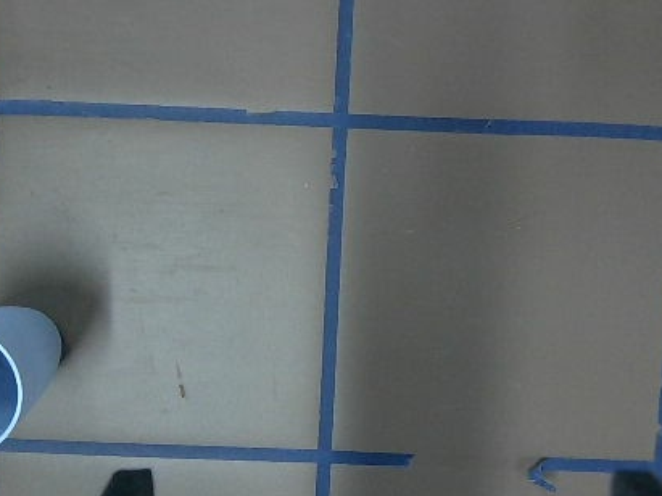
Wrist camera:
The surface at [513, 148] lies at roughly 51.1 cm from the camera.
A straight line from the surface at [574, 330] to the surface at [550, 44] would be 19.9 cm long.
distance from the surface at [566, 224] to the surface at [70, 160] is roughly 34.4 cm
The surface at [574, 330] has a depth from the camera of 53.0 cm.
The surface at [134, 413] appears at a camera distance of 53.4 cm.
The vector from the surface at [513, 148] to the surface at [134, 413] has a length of 32.4 cm.
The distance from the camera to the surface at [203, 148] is 50.7 cm.
